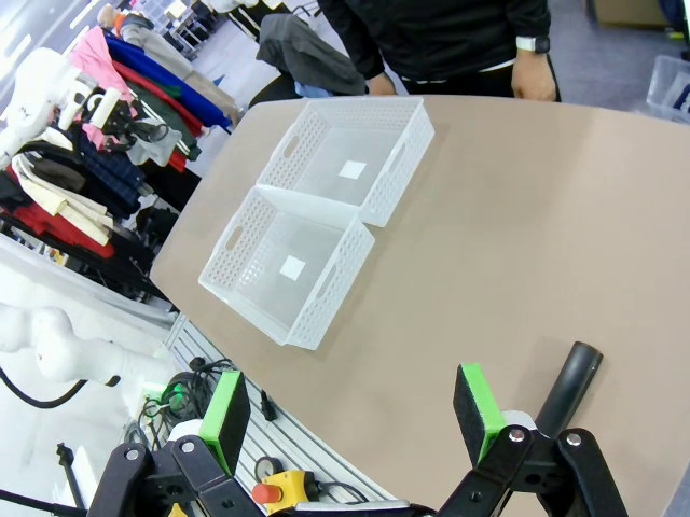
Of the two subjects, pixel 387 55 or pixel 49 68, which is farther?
pixel 387 55

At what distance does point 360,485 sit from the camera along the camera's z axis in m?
0.57

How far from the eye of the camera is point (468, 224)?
0.51 metres

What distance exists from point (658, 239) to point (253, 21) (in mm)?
2526

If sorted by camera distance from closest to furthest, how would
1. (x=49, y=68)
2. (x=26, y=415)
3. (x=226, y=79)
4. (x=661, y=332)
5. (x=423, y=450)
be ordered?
(x=661, y=332), (x=423, y=450), (x=49, y=68), (x=26, y=415), (x=226, y=79)

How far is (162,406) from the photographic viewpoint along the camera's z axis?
2.856 ft

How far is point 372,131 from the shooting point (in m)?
0.71

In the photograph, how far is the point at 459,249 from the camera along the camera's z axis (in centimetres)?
50.7

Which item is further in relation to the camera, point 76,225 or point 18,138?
point 76,225

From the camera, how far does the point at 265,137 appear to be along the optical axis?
0.95 metres

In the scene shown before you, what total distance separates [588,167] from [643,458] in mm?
363

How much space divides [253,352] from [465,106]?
0.55m

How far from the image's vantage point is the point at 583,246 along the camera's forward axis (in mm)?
407

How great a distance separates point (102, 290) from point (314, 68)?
1815mm

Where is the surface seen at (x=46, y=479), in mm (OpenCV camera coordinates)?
(-1470, 1052, 1305)

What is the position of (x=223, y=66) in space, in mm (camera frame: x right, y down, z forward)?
(-1681, -2759, 4749)

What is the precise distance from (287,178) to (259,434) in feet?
1.72

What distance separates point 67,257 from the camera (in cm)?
220.5

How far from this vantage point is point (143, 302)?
2.64 metres

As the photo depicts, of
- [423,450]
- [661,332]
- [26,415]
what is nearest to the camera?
[661,332]

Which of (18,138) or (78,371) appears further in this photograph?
(78,371)

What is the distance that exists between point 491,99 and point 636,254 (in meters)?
0.35

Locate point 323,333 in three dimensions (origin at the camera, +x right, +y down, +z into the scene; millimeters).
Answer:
(-32, 99, 573)
